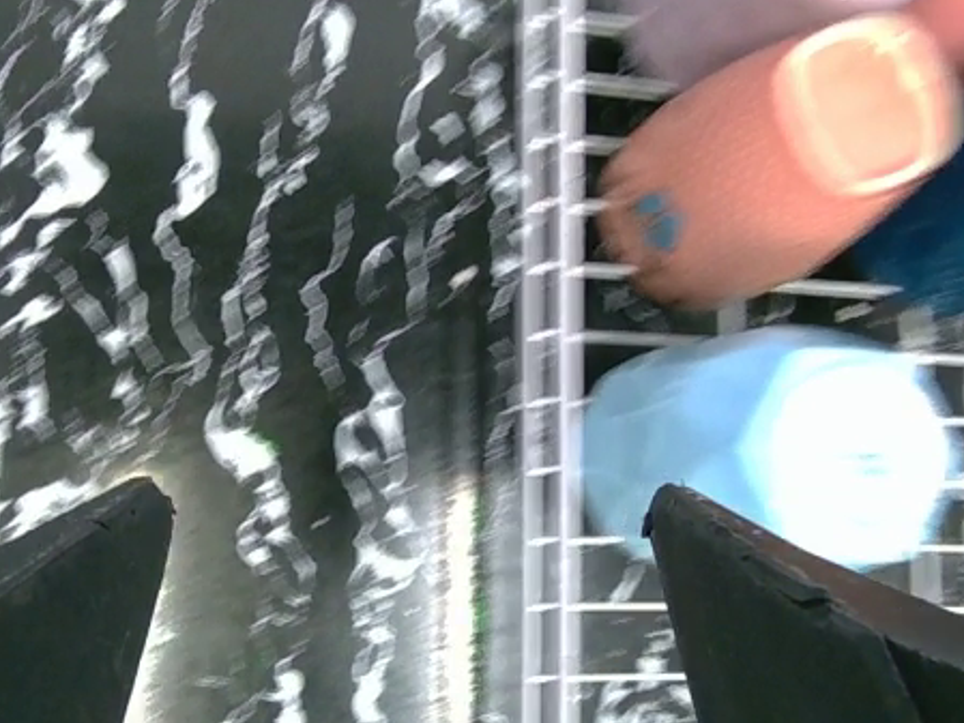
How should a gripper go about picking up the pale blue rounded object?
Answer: Close gently around its sides and lift it straight up so that it doesn't catch on the wires.
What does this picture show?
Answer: A blurry close view from a gripper shows a shiny dark surface with wavy reflections beside a white wire rack, which holds a pale blue rounded object and an orange-pink one.
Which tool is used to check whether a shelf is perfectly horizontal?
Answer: A spirit level
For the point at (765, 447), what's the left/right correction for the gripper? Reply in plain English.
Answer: Probably 9.2 cm to the right.
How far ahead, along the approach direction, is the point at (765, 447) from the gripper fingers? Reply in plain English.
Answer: 5.1 cm or so.
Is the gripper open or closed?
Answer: It is open.
